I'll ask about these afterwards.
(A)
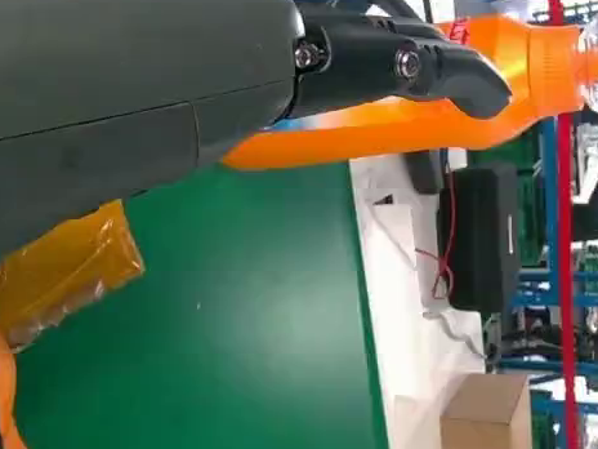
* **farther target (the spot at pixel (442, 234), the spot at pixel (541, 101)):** the spot at pixel (442, 234)
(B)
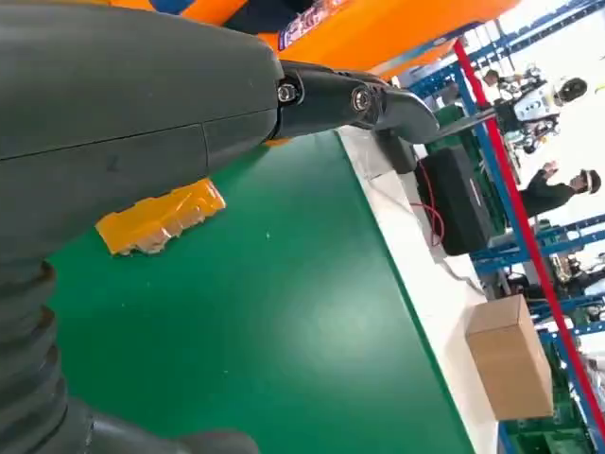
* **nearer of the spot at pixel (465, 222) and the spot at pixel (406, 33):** the spot at pixel (406, 33)
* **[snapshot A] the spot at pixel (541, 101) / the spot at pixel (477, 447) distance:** 75.1 cm
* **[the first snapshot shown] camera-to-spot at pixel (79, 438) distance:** 33.0 cm
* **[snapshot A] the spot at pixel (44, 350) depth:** 31.6 cm
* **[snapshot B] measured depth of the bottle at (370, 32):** 28.1 cm
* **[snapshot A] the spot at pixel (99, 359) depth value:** 34.5 cm
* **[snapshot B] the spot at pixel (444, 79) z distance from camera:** 219.8 cm
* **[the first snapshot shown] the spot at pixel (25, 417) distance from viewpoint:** 30.5 cm
